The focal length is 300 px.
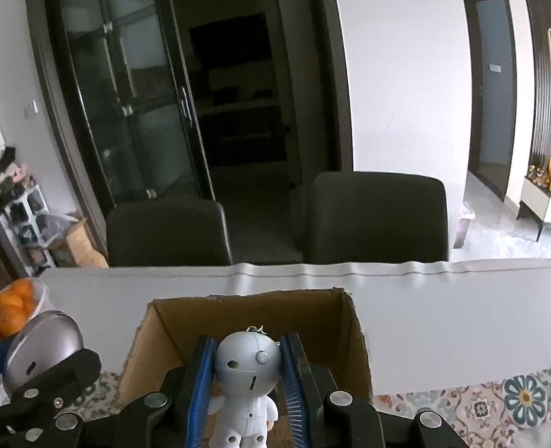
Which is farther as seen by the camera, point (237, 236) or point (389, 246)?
point (237, 236)

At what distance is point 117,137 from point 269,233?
1176mm

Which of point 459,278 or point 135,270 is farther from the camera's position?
point 135,270

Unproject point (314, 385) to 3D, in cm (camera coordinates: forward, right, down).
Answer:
(8.0, 1.2, 4.7)

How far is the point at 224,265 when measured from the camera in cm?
67.5

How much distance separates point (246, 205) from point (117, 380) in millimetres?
2168

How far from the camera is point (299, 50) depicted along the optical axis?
1.294 m

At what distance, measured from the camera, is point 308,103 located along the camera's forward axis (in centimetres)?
142.1

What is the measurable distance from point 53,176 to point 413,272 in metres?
1.941

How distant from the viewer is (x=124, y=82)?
1326 mm

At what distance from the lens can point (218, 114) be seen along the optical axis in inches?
113.98

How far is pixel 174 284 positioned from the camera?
23.71 inches

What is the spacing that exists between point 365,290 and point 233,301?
0.979ft

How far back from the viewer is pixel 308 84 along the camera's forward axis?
54.02 inches

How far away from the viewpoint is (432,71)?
1.073 m

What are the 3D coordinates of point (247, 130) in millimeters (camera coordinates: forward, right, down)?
(2961, -268, -957)

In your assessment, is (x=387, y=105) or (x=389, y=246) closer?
(x=389, y=246)

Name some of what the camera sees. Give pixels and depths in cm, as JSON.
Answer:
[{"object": "small white robot figurine", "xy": [245, 398], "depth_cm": 10.0}]
